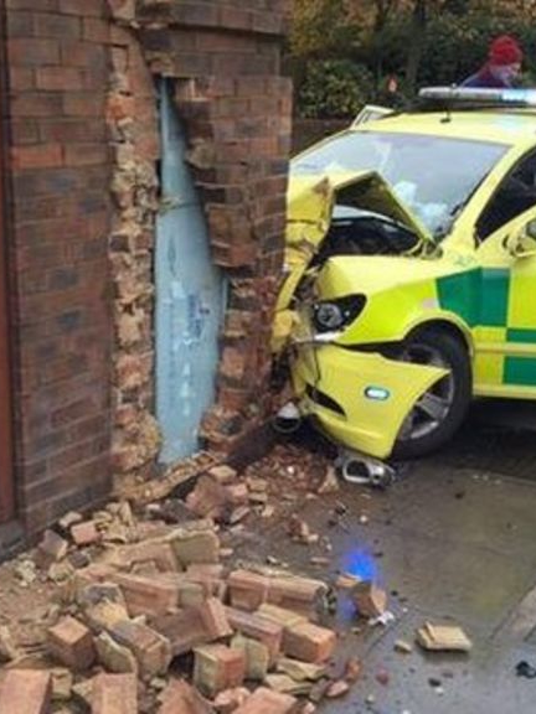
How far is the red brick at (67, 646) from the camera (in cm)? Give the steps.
Edges: (70, 616), (70, 668)
Actual span ≈ 16.4 cm
Apparent span = 668 − 616 = 52 px
Focal length ≈ 1080 px
Distance from the camera = focal length × actual span ÷ apparent span = 1080 × 16.4 ÷ 52 = 340.6 cm
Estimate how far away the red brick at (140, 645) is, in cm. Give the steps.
Edges: (123, 620), (164, 672)
Actual span ≈ 20.7 cm
Apparent span = √((164 − 123)² + (672 − 620)²) = 66 px
Distance from the camera = focal length × actual span ÷ apparent span = 1080 × 20.7 ÷ 66 = 338.7 cm
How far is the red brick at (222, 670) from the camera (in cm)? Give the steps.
Edges: (192, 669), (245, 669)
Actual span ≈ 16.4 cm
Apparent span = 245 − 192 = 53 px
Distance from the camera = focal length × actual span ÷ apparent span = 1080 × 16.4 ÷ 53 = 334.2 cm
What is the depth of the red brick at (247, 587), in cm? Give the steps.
Edges: (226, 590), (268, 590)
Actual span ≈ 14.8 cm
Apparent span = 268 − 226 = 42 px
Distance from the camera = focal length × actual span ÷ apparent span = 1080 × 14.8 ÷ 42 = 380.6 cm
